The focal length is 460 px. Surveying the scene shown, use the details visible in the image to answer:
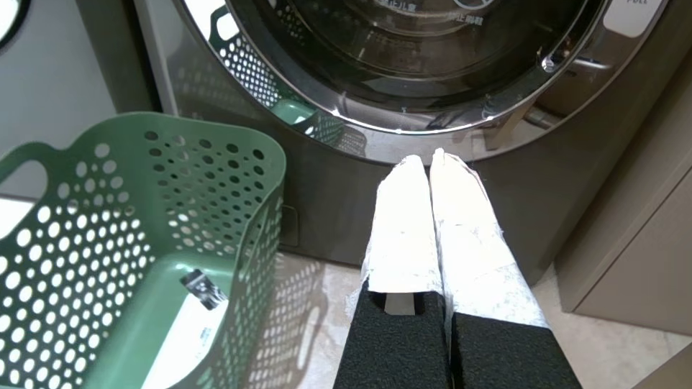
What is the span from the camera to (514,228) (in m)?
0.743

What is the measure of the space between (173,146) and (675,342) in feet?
3.147

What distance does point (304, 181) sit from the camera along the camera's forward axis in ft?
2.468

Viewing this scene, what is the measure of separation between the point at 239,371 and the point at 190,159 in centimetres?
31.5

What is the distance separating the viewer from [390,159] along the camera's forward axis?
0.645 m

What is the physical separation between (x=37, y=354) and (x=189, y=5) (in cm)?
46.8

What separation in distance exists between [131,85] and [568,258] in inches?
31.55

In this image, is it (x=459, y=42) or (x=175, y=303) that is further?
(x=175, y=303)

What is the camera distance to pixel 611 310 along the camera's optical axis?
32.53 inches

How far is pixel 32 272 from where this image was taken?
0.599m

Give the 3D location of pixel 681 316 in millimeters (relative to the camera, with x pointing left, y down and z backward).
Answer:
(-617, 226, -802)

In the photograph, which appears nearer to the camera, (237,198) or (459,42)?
(459,42)

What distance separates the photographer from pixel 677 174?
22.98 inches

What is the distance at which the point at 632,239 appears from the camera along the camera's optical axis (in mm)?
682

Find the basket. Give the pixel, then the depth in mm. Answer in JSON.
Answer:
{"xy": [215, 165], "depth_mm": 728}

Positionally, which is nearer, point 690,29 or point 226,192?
point 690,29

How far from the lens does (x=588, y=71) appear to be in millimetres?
499

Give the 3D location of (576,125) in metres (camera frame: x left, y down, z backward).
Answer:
(-0.299, -0.090, -0.578)
